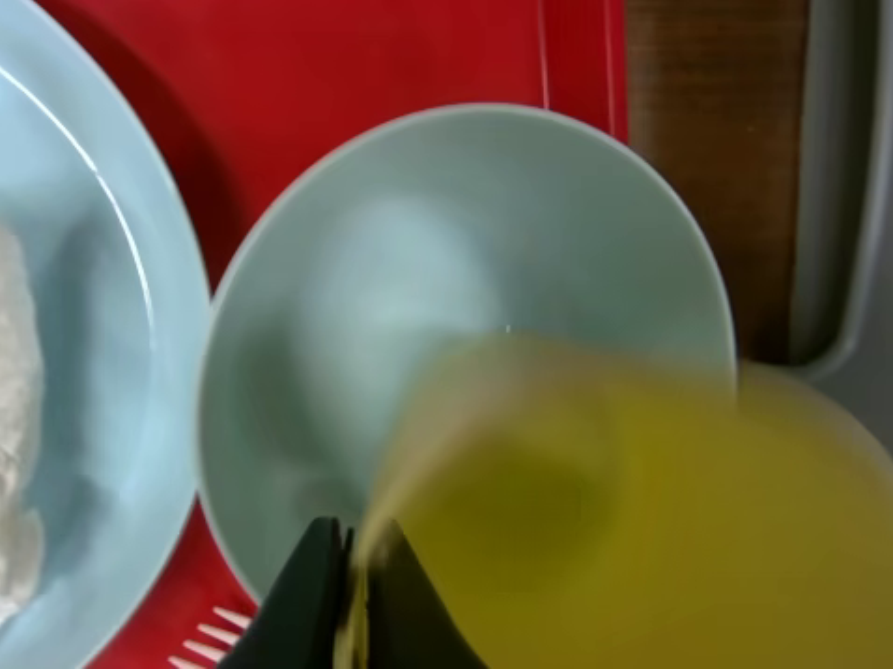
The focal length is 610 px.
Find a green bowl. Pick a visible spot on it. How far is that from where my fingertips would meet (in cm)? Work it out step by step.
Where the fingertips would meet: at (354, 549), depth ≈ 9.5 cm
Green bowl: at (481, 223), depth ≈ 14.9 cm
Forward = object depth - fingertip depth = 14.9 - 9.5 = 5.4 cm
Right of the fingertips ≈ 3.1 cm
Down from the fingertips ≈ -6.1 cm
Straight-line distance = √(forward² + right² + down²) = √(5.4² + 3.1² + (-6.1)²) = 8.7 cm
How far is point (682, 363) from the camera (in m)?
0.15
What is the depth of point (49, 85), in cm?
12.7
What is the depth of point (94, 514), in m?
0.15
